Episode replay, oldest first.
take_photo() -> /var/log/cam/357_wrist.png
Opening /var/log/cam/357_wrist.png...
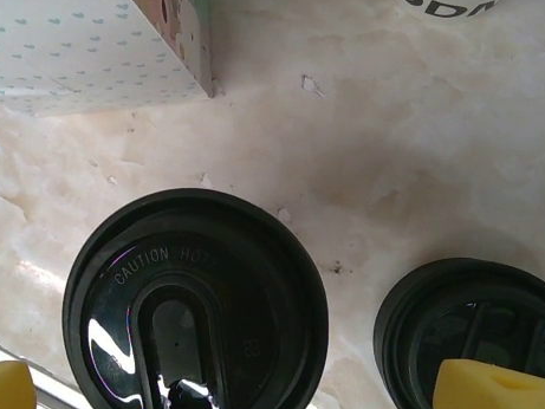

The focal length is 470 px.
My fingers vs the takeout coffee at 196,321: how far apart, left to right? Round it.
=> From here, 1 cm to the left.
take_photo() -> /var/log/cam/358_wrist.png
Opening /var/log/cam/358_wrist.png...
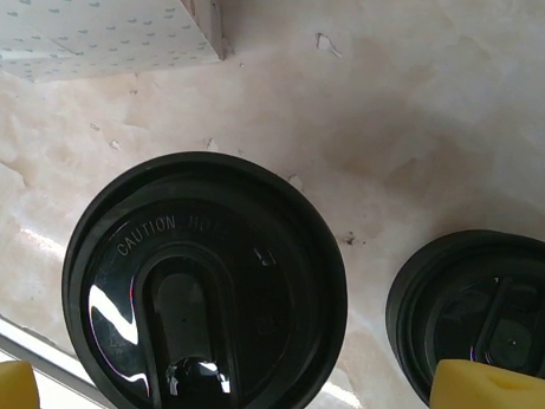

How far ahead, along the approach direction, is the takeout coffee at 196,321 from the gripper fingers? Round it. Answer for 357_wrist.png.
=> Something like 4 cm.
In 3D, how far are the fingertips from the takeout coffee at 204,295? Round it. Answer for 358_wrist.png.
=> My estimate: 3 cm.
